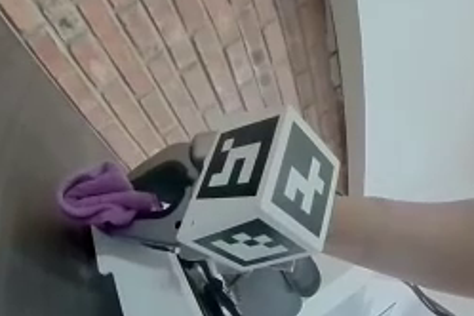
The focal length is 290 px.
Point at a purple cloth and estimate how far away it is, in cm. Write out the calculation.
Location: (99, 197)
Opposite edges: (68, 218), (130, 184)
Size in pixels = sqrt((130 - 68)^2 + (218 - 184)^2) = 71 px
Physical size: about 6.2 cm
Distance from the camera = focal length * physical size / size in pixels = 290 * 6.2 / 71 = 25.3 cm
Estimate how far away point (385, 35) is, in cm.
64.5
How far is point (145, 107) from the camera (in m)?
0.66
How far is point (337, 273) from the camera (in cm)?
140.4
